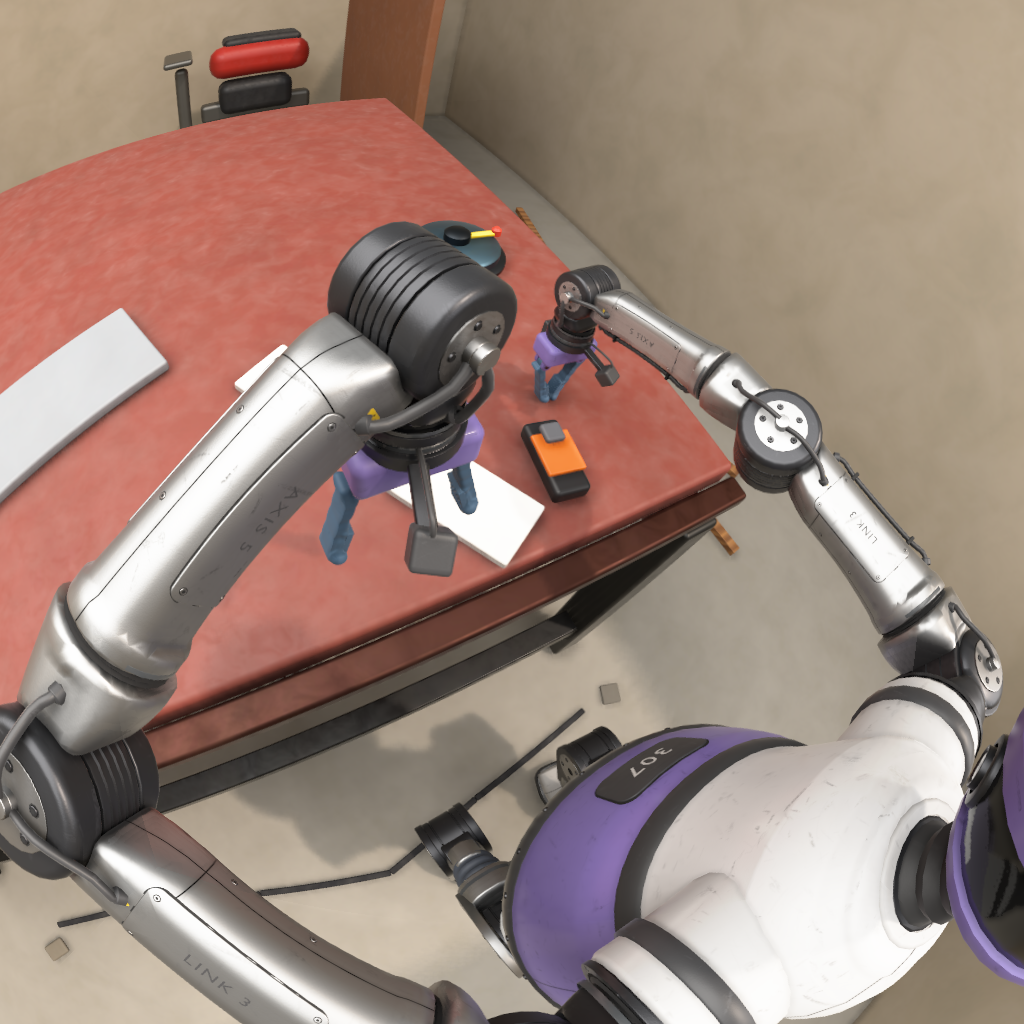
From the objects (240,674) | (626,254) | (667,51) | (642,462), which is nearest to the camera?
(240,674)

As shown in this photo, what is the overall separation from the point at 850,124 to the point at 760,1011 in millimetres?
2278

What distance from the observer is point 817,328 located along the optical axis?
178.4 centimetres

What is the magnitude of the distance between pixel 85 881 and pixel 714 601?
1834 mm

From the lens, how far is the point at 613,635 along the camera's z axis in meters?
1.59

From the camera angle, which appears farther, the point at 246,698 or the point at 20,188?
the point at 20,188

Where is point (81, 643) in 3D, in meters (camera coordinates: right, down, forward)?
(-0.188, 0.057, 0.170)

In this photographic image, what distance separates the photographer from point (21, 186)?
91.8cm

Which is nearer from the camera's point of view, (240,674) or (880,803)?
(880,803)

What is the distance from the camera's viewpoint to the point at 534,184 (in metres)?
2.93

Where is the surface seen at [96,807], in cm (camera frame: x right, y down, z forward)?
(-19.9, 14.2, 16.7)

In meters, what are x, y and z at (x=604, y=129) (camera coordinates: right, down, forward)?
(0.494, -2.044, 2.256)

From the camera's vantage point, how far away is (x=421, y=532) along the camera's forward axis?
10.47 inches

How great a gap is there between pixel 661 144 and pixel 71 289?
2.44 metres

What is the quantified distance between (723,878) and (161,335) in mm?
1048

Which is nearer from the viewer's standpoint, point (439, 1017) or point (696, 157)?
point (439, 1017)

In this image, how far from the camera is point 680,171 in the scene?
2.01 meters

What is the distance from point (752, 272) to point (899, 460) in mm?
1002

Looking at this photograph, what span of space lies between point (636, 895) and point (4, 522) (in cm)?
92.2

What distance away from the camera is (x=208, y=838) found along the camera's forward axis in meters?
1.03

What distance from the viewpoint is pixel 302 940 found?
0.619ft

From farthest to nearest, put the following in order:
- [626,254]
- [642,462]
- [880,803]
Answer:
[626,254]
[642,462]
[880,803]

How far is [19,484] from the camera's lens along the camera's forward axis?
0.55 m
